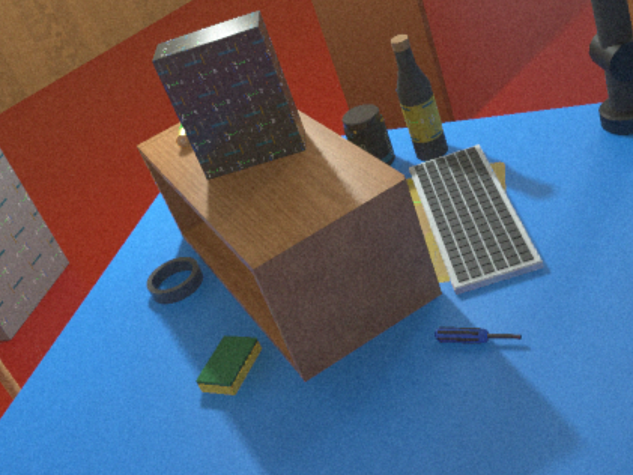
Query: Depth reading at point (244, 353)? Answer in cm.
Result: Approximately 126cm.
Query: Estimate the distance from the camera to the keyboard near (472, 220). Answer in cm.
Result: It's roughly 135cm from the lens.
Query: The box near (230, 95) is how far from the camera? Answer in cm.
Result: Maybe 124cm.
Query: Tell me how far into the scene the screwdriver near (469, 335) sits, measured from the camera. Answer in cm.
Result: The screwdriver near (469, 335) sits about 115cm away.
